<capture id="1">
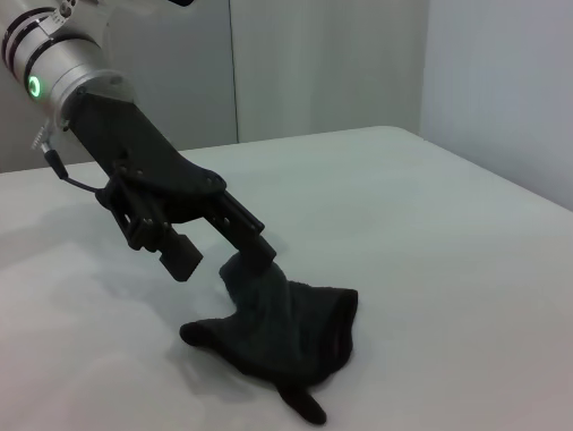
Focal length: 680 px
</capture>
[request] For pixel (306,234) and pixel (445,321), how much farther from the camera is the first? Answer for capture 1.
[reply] 0.13 m.
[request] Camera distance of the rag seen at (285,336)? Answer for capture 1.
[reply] 0.42 m.
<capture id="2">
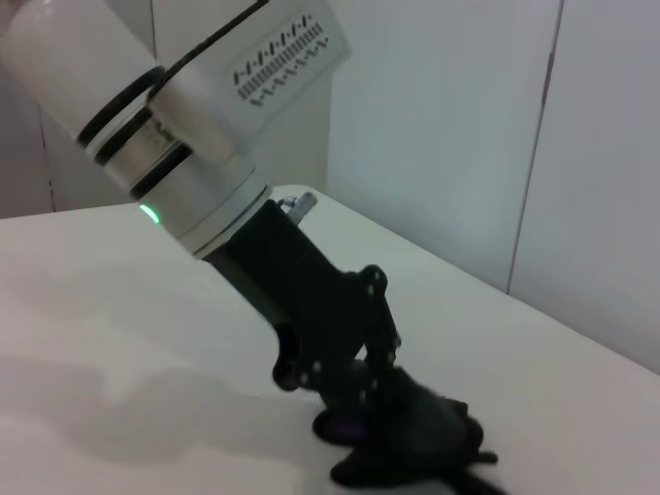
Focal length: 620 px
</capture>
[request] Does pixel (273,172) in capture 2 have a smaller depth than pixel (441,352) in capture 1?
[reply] Nope.
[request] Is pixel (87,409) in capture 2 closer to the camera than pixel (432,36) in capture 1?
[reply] Yep.
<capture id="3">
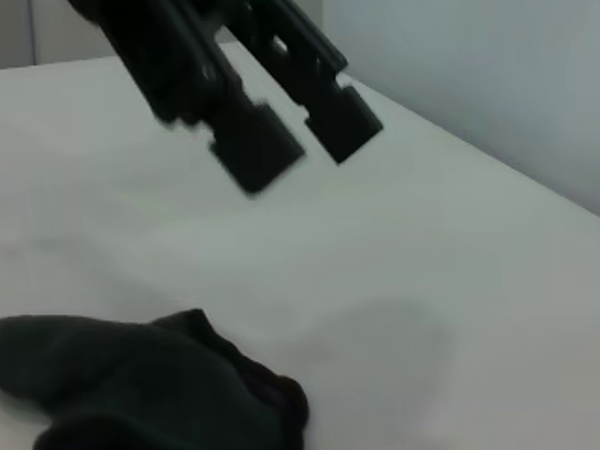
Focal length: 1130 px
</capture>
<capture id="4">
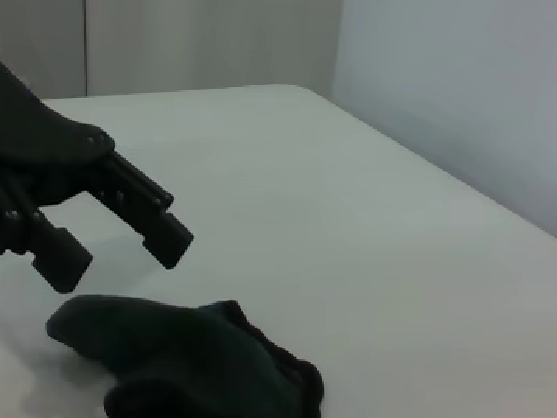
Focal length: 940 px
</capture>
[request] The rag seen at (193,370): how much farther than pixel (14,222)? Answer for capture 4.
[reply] 0.06 m.
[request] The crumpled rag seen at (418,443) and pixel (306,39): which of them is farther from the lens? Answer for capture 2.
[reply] The crumpled rag seen at (418,443).
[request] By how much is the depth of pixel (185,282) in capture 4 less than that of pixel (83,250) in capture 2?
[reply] 0.12 m.
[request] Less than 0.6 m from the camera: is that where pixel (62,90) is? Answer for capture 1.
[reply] Yep.
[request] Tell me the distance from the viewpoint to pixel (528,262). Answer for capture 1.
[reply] 0.55 m.
